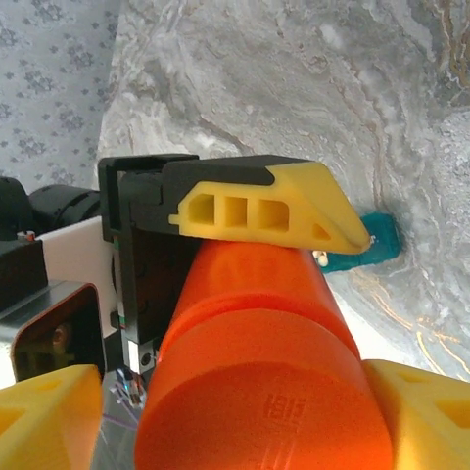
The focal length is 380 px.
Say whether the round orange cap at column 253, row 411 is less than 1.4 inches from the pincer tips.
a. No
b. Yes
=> b
